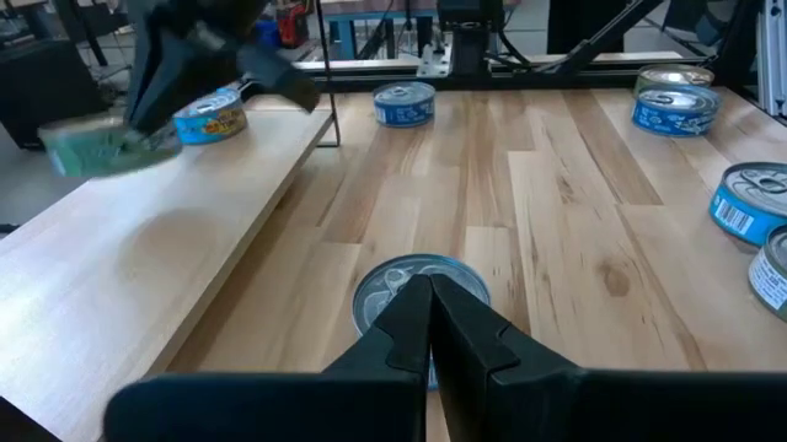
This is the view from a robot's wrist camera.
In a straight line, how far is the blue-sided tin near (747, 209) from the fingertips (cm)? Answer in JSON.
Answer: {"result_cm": 32.1}
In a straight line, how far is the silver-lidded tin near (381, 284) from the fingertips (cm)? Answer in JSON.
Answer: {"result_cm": 15.2}
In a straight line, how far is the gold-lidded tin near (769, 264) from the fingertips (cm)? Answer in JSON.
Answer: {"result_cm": 27.5}
